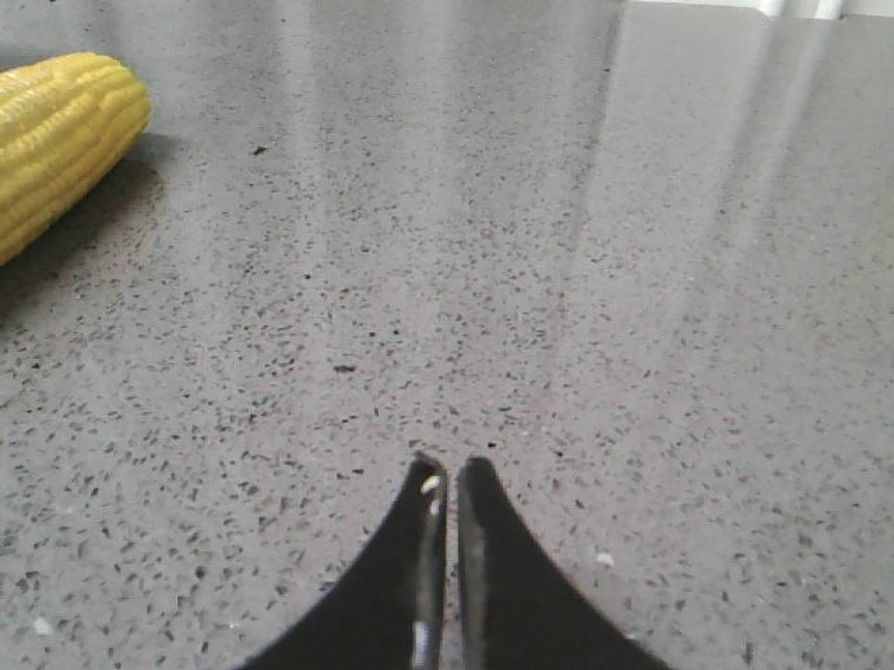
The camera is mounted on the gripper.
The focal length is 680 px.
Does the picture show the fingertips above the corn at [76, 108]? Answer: no
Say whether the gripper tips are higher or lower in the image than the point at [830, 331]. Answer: lower
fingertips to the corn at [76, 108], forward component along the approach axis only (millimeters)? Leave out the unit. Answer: 160
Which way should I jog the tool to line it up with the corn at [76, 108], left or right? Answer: left
